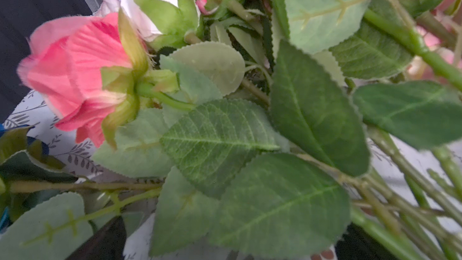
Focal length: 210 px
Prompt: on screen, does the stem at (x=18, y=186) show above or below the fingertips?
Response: above

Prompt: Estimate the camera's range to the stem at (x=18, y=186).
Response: 12.8 cm

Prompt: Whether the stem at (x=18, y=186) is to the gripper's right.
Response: no

